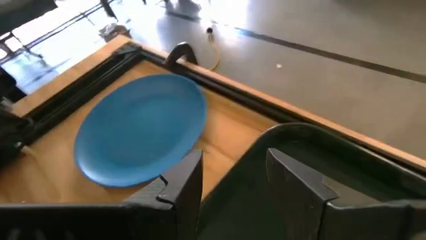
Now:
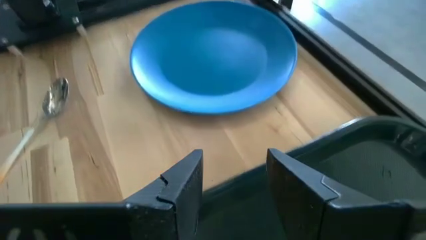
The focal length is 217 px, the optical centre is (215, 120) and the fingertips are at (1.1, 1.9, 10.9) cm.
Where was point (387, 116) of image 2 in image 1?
[285, 123]
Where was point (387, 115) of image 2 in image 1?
[284, 123]
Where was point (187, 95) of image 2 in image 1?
[134, 169]
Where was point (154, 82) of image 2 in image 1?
[101, 171]
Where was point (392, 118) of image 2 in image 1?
[288, 123]
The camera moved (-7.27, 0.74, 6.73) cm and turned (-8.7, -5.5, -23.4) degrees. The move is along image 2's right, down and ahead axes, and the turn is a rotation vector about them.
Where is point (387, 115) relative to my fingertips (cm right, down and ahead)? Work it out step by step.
Match in image 1: (284, 123)
Lens distortion: small
With the camera's turn undone = (284, 123) rotated by (8.7, 5.5, 23.4) degrees = (307, 123)
Shift in x = 307 − 387 = -80 px
Pixels from centre = 307 − 215 = 92 px
Depth = (focal length × move right − pixels from centre × move ahead) / shift = (217 × (-7.27) − 92 × 6.73) / (-80) = (-1577.59 − 619.16) / (-80) = -2196.75 / (-80) = 27.5 cm
Right of the camera ≈ 22.0 cm
Down from the camera ≈ -0.6 cm
From the fingertips = (right, down, depth) − fingertips = (22.0, -0.6, 27.5) − (1.1, 1.9, 10.9) = (20.9, -2.5, 16.6) cm
Between the fingers? no
